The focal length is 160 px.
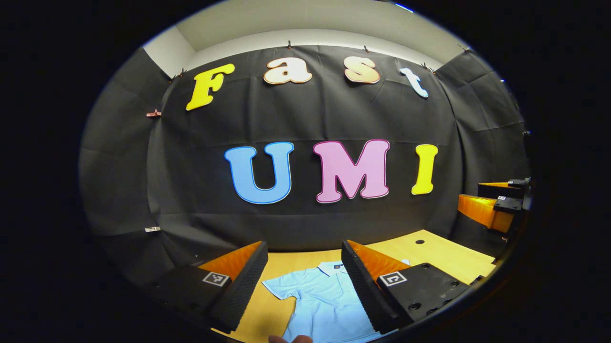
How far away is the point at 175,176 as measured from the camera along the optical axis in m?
0.603

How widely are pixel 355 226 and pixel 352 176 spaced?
282 mm

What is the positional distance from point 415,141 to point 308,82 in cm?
65.1

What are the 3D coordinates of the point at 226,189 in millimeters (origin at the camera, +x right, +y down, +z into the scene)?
(-362, 82, 643)

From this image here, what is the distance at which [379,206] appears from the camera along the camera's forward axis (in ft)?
2.201

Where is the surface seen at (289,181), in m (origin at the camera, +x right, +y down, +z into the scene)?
(-0.062, 0.034, 0.659)

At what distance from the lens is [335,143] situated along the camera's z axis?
65.4 centimetres

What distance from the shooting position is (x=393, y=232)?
0.674m

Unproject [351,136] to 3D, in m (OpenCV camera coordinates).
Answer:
(0.217, -0.200, 0.656)

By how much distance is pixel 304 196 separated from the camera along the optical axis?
26.46 inches

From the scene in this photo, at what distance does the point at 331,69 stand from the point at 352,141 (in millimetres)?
478

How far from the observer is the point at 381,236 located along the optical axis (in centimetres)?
67.5

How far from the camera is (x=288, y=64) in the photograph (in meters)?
0.618

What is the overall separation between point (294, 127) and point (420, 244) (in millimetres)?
909

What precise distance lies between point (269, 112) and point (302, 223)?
60.9 cm

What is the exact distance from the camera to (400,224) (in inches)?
26.50

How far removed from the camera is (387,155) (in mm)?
653

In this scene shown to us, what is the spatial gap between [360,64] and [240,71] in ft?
2.282
